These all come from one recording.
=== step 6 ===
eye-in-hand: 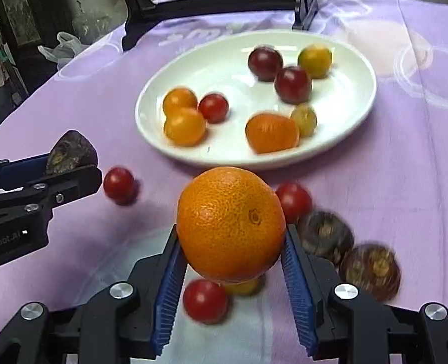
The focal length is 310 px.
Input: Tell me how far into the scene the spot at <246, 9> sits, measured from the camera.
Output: I'd estimate 47.3 centimetres.
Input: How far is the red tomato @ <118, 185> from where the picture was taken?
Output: Depth: 26.3 centimetres.
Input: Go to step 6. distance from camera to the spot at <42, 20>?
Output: Estimated at 123.1 centimetres.
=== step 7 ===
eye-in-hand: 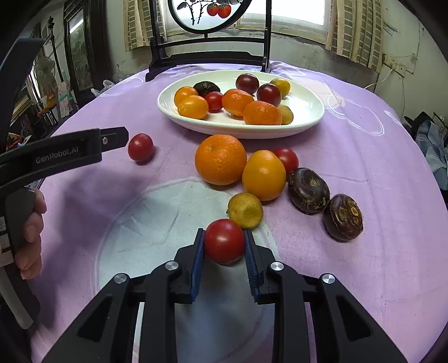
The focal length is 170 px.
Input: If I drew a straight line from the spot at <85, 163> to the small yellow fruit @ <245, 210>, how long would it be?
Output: 10.8 centimetres
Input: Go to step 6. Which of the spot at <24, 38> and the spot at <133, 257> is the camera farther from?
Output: The farther one is the spot at <24, 38>.
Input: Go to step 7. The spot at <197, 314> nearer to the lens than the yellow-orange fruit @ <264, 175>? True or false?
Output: True.
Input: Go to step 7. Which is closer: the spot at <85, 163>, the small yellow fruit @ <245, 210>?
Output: The spot at <85, 163> is closer.
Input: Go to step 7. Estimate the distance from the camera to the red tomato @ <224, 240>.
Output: The red tomato @ <224, 240> sits about 10.6 centimetres away.
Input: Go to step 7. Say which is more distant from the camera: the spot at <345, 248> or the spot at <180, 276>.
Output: That would be the spot at <345, 248>.
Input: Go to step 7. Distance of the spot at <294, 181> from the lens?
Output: Around 13.7 centimetres.
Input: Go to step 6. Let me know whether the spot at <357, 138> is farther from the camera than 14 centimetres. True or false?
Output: True.
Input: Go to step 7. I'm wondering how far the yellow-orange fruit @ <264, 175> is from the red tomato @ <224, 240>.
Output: Estimated: 5.6 centimetres.
